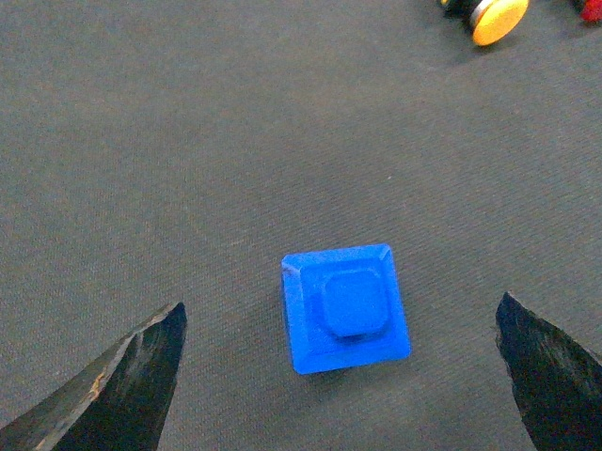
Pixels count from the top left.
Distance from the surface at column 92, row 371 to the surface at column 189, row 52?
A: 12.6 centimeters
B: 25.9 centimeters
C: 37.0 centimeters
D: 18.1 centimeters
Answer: B
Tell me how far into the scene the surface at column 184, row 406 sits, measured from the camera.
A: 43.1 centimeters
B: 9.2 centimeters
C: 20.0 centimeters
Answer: C
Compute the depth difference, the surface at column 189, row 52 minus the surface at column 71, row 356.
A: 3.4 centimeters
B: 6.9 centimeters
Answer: B
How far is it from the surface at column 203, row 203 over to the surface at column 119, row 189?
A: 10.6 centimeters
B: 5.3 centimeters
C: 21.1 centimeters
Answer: B
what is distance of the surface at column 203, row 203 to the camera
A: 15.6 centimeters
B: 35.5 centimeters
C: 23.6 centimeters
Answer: C
